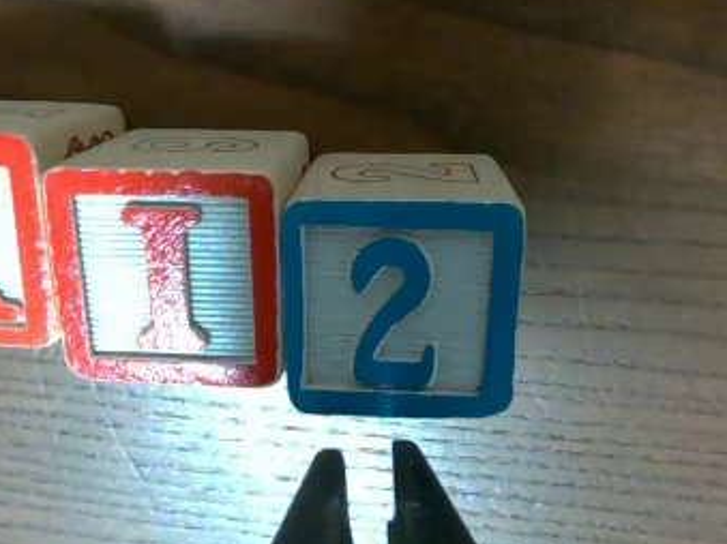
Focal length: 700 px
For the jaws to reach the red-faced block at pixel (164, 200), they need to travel 0.023 m to the left, 0.041 m up and 0.009 m forward.
